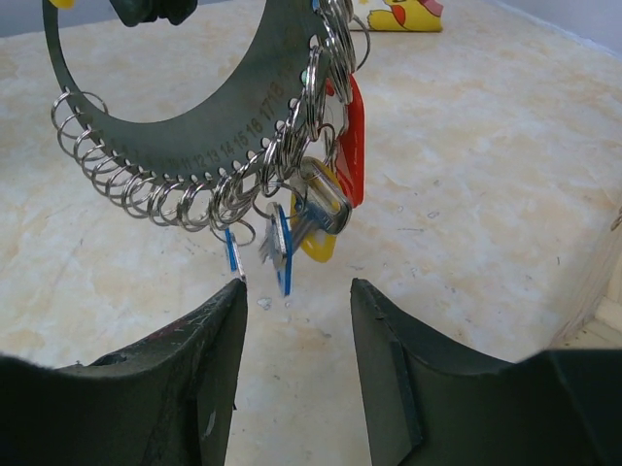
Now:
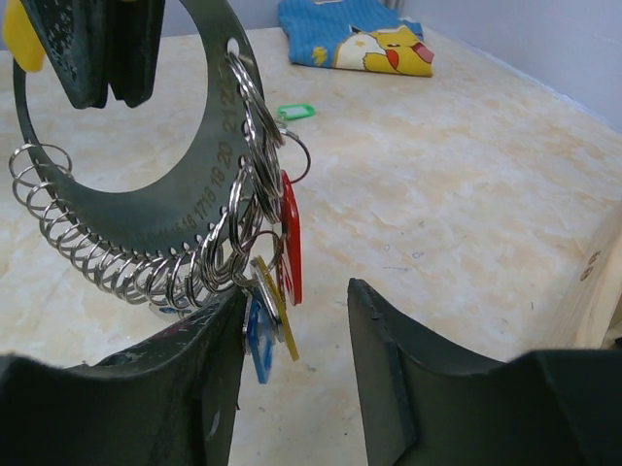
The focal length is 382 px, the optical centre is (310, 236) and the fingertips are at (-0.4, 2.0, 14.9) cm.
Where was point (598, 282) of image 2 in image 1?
out of view
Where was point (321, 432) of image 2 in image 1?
[338, 397]
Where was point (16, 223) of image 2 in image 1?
[22, 206]
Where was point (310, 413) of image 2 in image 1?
[326, 378]
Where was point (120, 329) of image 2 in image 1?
[130, 305]
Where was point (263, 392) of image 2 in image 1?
[278, 360]
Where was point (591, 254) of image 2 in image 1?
[621, 204]
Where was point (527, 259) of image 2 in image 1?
[551, 213]
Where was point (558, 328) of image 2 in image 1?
[587, 281]
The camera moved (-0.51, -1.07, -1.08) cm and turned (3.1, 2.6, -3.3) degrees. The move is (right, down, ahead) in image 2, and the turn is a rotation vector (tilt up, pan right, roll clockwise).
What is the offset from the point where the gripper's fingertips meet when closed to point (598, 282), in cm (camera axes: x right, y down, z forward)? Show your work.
In image 1: out of view, so can't triangulate
Depth by eye ≈ 23.3 cm
Right of the camera ≈ 17.8 cm
Down from the camera ≈ 2.9 cm
From the fingertips = (right, down, depth) − fingertips = (17.8, 2.9, 23.3) − (-0.4, 2.0, 14.9) = (18.2, 0.9, 8.4) cm
Between the fingers? no
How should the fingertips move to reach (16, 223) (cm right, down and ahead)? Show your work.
In image 1: (22, 206)
Lens distortion: small
With the camera's turn undone = (22, 206) rotated by (-3.1, -2.6, 3.3) degrees = (-3, 208)
Disparity in x = -3 − 16 = -19 px
Pixels from centre = -3 − 310 = -313 px
Depth = (focal length × move right − pixels from centre × move ahead) / disparity = (382 × (-0.51) − (-313) × (-1.08)) / (-19) = (-194.82 − 338.04) / (-19) = -532.86 / (-19) = 28.0 cm
Right of the camera ≈ -21.9 cm
Down from the camera ≈ -0.9 cm
From the fingertips = (right, down, depth) − fingertips = (-21.9, -0.9, 28.0) − (-0.4, 2.0, 14.9) = (-21.5, -2.9, 13.1) cm
Between the fingers? no
